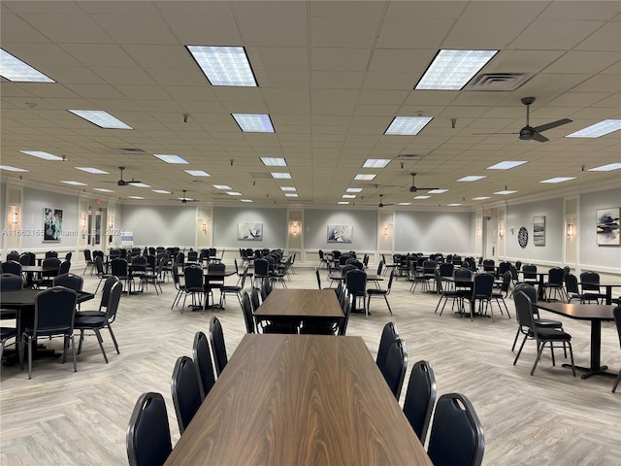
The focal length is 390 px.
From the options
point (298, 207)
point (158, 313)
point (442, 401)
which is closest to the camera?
point (442, 401)

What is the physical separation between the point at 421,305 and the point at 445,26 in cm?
746

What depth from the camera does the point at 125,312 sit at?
8.01m

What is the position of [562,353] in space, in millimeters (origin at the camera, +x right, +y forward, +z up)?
(3587, 5562, -1721)

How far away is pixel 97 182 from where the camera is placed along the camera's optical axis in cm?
1381

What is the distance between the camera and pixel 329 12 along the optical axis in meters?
3.25

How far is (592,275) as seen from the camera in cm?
942

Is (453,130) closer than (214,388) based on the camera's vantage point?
No

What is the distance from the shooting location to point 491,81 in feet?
14.6

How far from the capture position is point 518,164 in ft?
30.4

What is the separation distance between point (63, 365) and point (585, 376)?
619 centimetres

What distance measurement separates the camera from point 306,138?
7250mm

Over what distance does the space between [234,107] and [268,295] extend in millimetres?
2730

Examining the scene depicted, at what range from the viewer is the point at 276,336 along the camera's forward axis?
9.81 feet

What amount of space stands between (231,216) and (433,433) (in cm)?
1999

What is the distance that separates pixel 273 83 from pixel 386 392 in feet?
13.0

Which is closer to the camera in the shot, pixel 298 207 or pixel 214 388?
pixel 214 388

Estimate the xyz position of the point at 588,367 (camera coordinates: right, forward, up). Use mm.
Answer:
(3538, 4969, -1710)

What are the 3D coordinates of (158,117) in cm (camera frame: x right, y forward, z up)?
(-242, 621, 183)

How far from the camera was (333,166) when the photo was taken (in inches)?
390

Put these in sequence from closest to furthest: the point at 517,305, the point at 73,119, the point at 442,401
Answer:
the point at 442,401 → the point at 517,305 → the point at 73,119

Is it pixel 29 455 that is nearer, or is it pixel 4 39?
pixel 29 455

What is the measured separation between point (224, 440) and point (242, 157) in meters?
8.25
